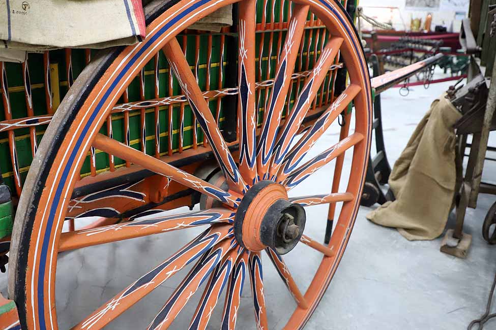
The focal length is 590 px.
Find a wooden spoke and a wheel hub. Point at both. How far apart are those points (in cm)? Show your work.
Wooden spoke: at (248, 90), depth ≈ 165.5 cm
Wheel hub: at (268, 219), depth ≈ 167.0 cm
Difference in the image plane ≈ 36.7 cm
Depth difference = 167.0 - 165.5 = 1.5 cm
Straight-line distance = √(difference in the image plane² + depth difference²) = √(36.7² + 1.5²) = 36.7 cm
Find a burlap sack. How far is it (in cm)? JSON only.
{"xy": [423, 177], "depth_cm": 281.8}
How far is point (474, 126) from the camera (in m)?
2.61
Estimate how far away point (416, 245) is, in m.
2.69
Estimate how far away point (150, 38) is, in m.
1.39
